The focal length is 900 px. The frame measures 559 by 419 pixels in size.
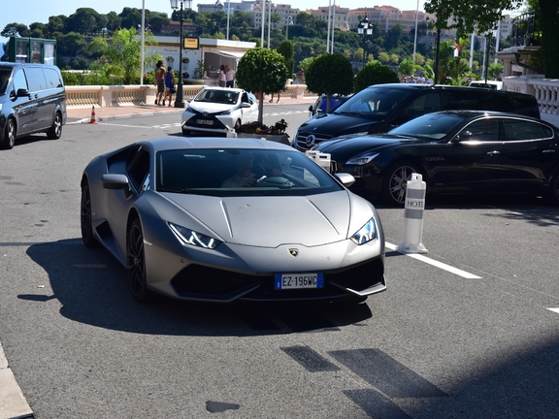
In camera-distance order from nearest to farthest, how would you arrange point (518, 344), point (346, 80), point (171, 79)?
point (518, 344) → point (346, 80) → point (171, 79)

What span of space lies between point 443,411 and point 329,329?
1.75 meters

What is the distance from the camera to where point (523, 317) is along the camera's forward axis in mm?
7311

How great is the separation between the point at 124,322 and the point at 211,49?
224 feet

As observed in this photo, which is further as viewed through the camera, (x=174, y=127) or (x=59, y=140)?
(x=174, y=127)

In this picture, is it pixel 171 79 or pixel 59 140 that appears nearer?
pixel 59 140

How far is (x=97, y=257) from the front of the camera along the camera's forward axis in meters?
9.08

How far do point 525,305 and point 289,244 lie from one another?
93.8 inches

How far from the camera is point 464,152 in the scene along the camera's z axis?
552 inches

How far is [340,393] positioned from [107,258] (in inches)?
171

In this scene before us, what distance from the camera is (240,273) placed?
6.52 meters

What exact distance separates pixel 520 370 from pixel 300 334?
1.57 m

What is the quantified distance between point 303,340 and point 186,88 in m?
40.7

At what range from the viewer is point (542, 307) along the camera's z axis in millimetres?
7706

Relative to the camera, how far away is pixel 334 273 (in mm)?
6719

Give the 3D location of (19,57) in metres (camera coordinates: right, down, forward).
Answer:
(-10.78, -6.31, 37.36)

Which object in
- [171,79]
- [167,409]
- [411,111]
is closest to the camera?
[167,409]

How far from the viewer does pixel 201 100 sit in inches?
1095

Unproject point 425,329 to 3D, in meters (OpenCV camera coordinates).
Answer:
(1.11, 0.91, 6.81)

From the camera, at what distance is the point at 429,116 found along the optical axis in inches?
592

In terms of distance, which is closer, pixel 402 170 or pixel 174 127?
pixel 402 170

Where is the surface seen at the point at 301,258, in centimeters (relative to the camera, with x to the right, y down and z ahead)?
(16, 36, 661)

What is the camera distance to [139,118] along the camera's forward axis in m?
33.4
